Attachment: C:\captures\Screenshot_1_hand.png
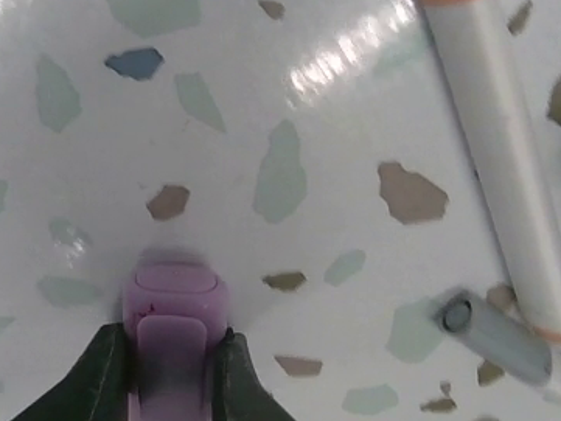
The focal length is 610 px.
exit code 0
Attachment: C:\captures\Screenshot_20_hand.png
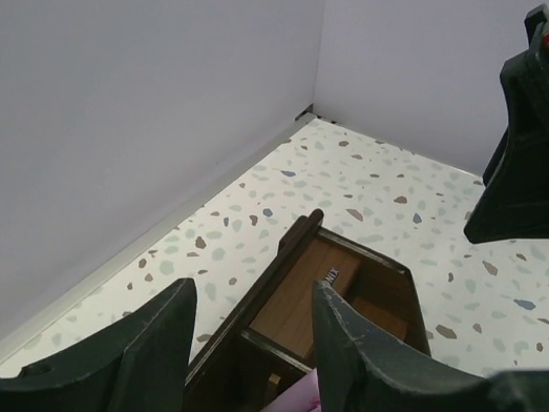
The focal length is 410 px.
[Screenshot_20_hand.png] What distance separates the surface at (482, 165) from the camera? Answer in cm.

The camera depth at the surface at (482, 165) is 64.8 centimeters.

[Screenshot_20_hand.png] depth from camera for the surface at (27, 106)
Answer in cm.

The surface at (27, 106) sits 32.4 centimeters from the camera.

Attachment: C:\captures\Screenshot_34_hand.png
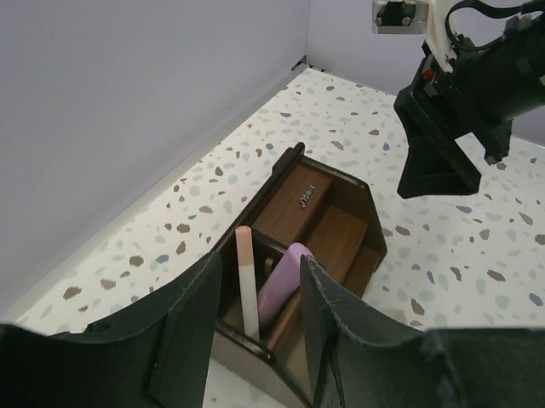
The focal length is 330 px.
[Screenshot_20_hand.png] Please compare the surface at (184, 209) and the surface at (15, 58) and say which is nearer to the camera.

Measured from the camera, the closer of the surface at (184, 209) and the surface at (15, 58) is the surface at (15, 58).

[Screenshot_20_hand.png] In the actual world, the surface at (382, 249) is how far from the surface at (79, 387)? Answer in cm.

As the crow flies, the surface at (382, 249) to the surface at (79, 387) is 44.9 centimeters.

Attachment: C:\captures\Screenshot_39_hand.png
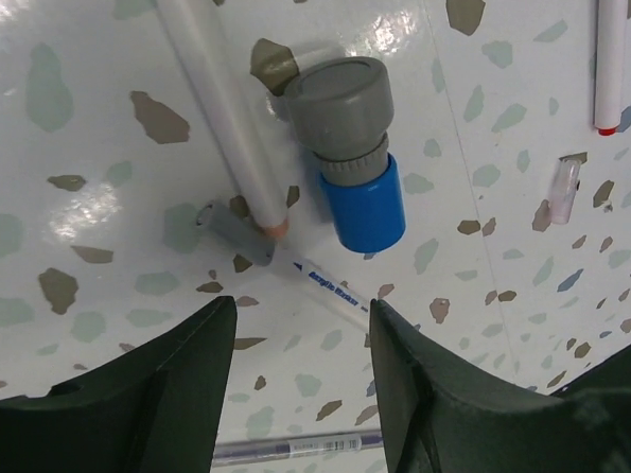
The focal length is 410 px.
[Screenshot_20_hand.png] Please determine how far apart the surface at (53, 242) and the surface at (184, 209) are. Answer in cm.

The distance from the surface at (53, 242) to the surface at (184, 209) is 16.4 centimeters.

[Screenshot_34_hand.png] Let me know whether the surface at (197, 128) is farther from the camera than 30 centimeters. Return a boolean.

true

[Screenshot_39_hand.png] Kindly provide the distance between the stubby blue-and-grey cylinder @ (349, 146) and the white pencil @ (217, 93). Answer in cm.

The actual distance between the stubby blue-and-grey cylinder @ (349, 146) and the white pencil @ (217, 93) is close to 4.5 centimeters.

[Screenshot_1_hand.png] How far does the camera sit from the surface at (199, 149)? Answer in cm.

The surface at (199, 149) appears at a camera distance of 13.0 centimeters.

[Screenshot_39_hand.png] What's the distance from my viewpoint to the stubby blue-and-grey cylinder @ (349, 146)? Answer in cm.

The range from the camera to the stubby blue-and-grey cylinder @ (349, 146) is 12.5 centimeters.

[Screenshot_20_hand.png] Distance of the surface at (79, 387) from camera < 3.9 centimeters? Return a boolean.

false

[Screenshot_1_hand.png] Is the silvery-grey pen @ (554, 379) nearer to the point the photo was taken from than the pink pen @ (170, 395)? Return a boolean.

false

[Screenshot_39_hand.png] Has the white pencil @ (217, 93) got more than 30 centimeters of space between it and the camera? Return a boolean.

false

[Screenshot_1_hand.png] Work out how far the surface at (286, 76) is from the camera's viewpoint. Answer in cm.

The surface at (286, 76) has a depth from the camera of 12.6 centimeters.

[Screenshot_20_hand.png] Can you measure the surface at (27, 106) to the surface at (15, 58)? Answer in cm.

The straight-line distance between the surface at (27, 106) and the surface at (15, 58) is 3.7 centimeters.

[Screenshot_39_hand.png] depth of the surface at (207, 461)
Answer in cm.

The depth of the surface at (207, 461) is 10.8 centimeters.

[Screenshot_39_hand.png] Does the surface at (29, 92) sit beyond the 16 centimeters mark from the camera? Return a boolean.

false

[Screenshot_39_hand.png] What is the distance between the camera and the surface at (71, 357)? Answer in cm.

The depth of the surface at (71, 357) is 16.9 centimeters.

